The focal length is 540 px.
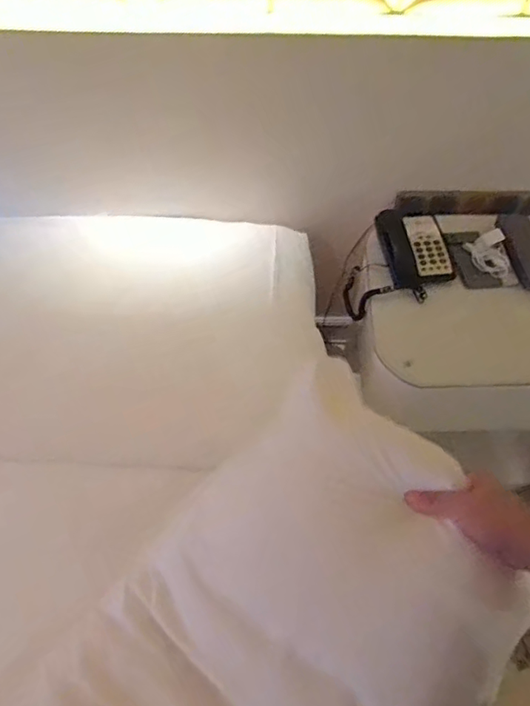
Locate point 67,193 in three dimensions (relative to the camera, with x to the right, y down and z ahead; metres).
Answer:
(-0.714, -0.577, 1.938)

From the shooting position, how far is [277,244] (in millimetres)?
1352

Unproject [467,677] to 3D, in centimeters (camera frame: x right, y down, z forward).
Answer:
(18.7, 30.0, 49.5)

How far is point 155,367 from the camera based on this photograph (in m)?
1.201

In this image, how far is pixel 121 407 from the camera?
115.1 cm

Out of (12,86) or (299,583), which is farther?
(12,86)

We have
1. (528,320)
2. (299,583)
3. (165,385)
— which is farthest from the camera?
(528,320)

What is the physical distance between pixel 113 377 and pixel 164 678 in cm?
74.7

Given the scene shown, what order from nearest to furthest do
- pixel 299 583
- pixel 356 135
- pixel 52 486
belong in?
pixel 299 583 → pixel 52 486 → pixel 356 135

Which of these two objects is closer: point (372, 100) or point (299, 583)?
point (299, 583)

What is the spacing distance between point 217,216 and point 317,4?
3.008 feet

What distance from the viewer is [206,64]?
1.722 metres

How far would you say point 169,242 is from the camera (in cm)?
137.3

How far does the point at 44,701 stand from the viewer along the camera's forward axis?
545 mm

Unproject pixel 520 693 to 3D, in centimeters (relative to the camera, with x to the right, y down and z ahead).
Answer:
(58.0, 77.1, 121.3)

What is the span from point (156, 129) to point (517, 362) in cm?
139.3

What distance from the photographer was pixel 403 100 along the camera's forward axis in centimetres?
155.2

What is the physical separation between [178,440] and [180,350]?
238mm

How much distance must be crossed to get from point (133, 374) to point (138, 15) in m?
0.791

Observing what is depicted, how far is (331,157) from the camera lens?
1787 mm

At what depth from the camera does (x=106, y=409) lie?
3.777 feet

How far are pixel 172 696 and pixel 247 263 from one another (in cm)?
95.1

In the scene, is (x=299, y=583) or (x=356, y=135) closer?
(x=299, y=583)
